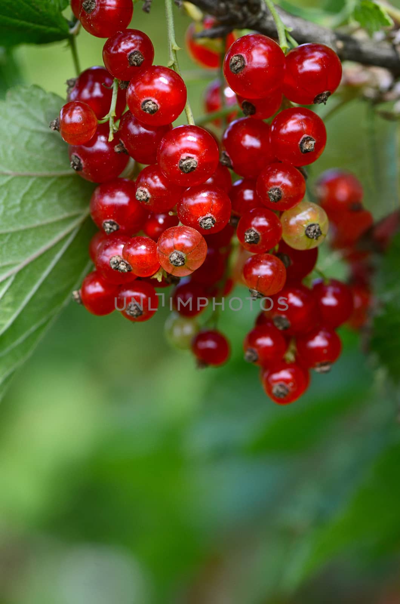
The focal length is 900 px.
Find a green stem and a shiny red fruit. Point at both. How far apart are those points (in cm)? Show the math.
Green stem: at (74, 54), depth ≈ 16.6 cm
Shiny red fruit: at (254, 66), depth ≈ 13.9 cm
Offset across the image ≈ 3.3 cm
Depth offset = 16.6 - 13.9 = 2.7 cm
Total distance = sqrt(offset across the image^2 + depth offset^2) = sqrt(3.3^2 + 2.7^2) = 4.3 cm
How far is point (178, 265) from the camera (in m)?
0.142
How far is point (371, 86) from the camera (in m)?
0.210
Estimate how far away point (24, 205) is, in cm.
16.5
